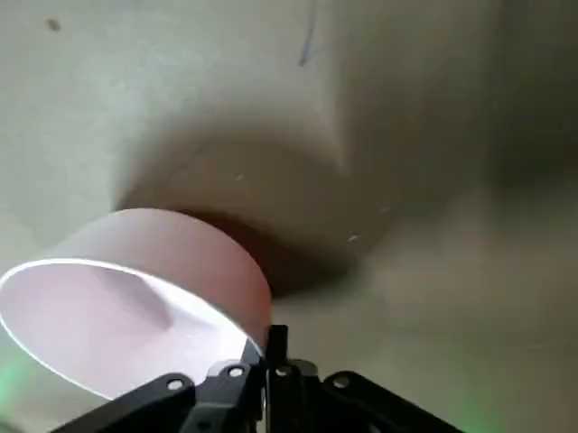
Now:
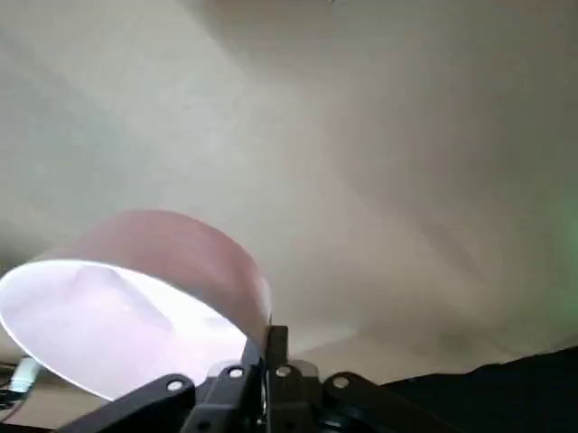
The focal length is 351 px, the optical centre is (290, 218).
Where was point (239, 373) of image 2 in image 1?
on the gripper
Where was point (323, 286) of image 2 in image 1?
[63, 401]
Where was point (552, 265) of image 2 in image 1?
out of view
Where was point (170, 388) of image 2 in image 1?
on the gripper
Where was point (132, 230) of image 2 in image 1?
moved
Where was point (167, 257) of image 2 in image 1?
moved
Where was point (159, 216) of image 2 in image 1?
moved
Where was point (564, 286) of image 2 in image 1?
out of view
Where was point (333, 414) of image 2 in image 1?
on the gripper
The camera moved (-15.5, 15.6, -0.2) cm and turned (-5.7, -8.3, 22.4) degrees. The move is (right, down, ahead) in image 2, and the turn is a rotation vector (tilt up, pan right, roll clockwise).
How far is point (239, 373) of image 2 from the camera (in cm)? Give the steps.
Match in image 1: it moves with the camera, so can't triangulate
Depth by eye ≈ 10.7 cm
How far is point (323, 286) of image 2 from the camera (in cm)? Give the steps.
Match in image 1: (63, 401)
Lens distortion: small
Corrected for the turn = (63, 401) rotated by (5.7, 8.3, -22.4) degrees = (206, 404)
Parallax in y = 404 − 286 = 118 px
Pixels from centre = 404 − 218 = 186 px
Depth = (focal length × move down − pixels from centre × move ahead) ÷ parallax = (351 × 15.6 − 186 × (-0.2)) ÷ 118 = (5475.6 − (-37.2)) ÷ 118 = 5512.8 ÷ 118 = 46.7 cm
